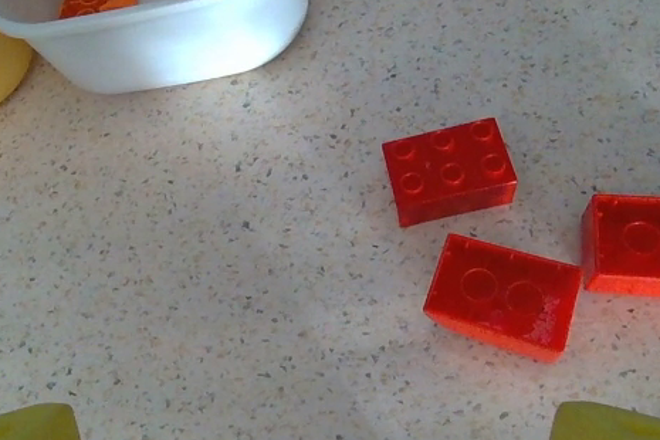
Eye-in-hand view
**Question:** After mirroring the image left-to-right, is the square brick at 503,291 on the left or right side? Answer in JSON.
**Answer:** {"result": "left"}

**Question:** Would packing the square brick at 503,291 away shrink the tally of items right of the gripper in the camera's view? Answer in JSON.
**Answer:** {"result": "yes"}

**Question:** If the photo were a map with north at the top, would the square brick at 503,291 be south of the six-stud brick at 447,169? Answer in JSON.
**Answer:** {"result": "yes"}

